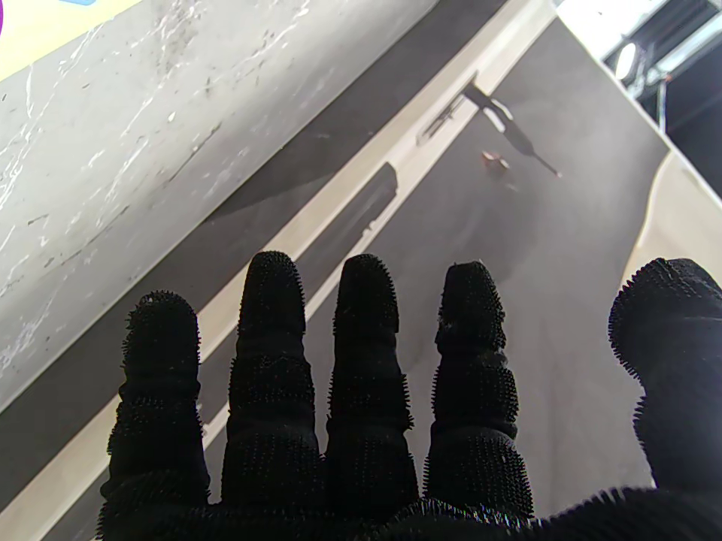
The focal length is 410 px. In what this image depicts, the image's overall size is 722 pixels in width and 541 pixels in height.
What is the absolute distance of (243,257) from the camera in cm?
49.8

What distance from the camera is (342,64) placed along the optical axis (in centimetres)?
56.0

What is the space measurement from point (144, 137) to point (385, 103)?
1.640 ft

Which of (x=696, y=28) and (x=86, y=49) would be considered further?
(x=696, y=28)

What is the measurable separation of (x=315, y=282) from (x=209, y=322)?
0.137m

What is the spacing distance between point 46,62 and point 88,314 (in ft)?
0.910

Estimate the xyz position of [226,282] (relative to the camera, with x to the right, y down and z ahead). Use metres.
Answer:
(-0.157, 0.014, 0.479)

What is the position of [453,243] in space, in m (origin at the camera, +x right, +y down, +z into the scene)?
(0.146, -0.043, 0.649)

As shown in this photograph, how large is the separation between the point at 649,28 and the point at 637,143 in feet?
13.036

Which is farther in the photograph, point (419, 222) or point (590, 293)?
point (590, 293)

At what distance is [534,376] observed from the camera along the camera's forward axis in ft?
2.024

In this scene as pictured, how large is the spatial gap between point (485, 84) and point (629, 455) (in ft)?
2.344

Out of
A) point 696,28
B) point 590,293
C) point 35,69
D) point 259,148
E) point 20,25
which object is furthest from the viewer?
point 696,28

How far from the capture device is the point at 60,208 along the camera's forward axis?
0.246 m

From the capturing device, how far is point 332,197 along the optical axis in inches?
23.00

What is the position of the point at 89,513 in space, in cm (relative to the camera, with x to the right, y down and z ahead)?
(-23.8, 21.3, 35.5)

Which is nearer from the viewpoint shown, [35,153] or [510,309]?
[35,153]

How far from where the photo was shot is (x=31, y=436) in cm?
35.8

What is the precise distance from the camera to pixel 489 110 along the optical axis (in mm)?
804

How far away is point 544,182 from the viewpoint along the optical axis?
2.599ft

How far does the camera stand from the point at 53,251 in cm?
26.7

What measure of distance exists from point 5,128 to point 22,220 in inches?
2.60

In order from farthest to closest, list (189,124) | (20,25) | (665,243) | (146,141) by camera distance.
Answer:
(665,243) > (189,124) > (146,141) > (20,25)
